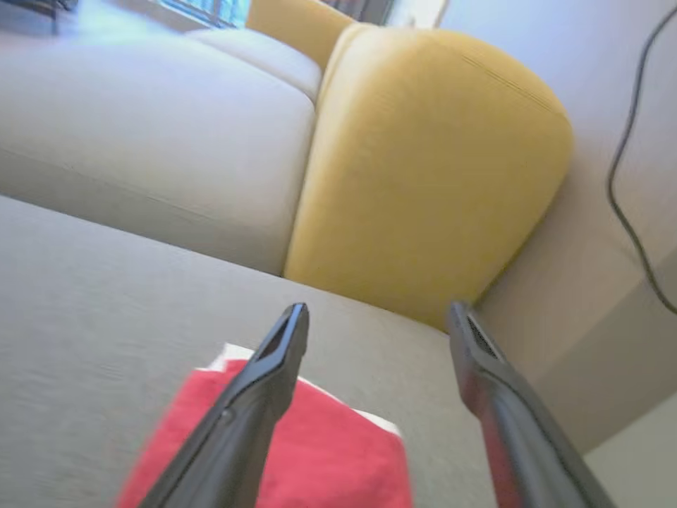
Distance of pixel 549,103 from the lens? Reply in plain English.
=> Looking through the camera, pixel 549,103 is about 42.2 centimetres away.
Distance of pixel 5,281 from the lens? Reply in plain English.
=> Looking through the camera, pixel 5,281 is about 27.9 centimetres away.
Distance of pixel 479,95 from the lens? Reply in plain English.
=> Looking through the camera, pixel 479,95 is about 41.1 centimetres away.
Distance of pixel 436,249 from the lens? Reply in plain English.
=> Looking through the camera, pixel 436,249 is about 47.5 centimetres away.
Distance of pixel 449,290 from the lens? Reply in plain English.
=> Looking through the camera, pixel 449,290 is about 50.5 centimetres away.
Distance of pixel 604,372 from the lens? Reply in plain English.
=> Looking through the camera, pixel 604,372 is about 38.9 centimetres away.
